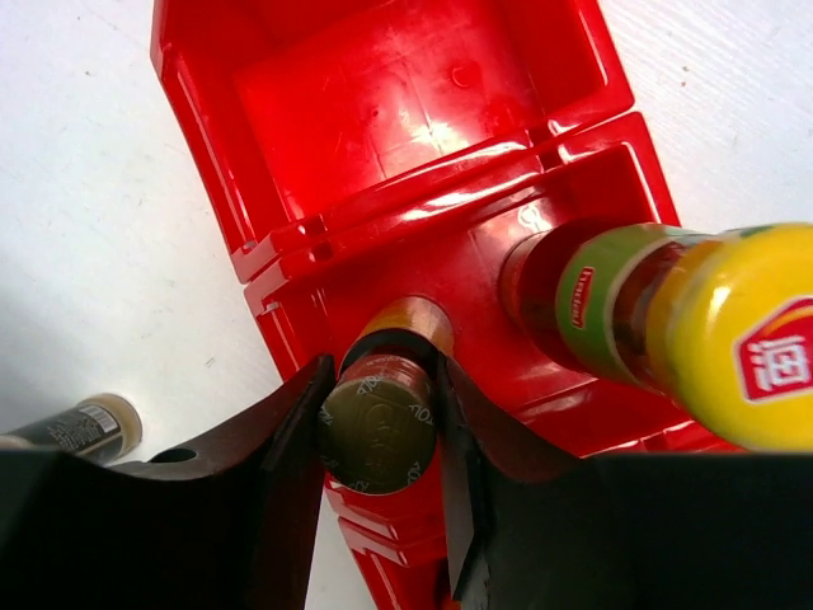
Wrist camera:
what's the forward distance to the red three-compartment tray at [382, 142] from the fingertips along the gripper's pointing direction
Approximately 14.9cm.

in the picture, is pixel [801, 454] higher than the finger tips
Nope.

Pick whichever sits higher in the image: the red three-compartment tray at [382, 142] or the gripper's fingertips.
The red three-compartment tray at [382, 142].

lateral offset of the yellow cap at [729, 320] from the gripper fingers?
Right by 5.1cm.

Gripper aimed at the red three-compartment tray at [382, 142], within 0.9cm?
Nope.

